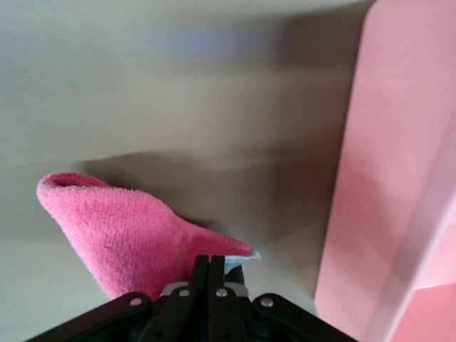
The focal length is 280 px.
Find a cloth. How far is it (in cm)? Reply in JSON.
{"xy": [121, 239], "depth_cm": 15.8}
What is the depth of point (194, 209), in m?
0.220
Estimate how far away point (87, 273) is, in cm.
24.0
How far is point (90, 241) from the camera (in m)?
0.154
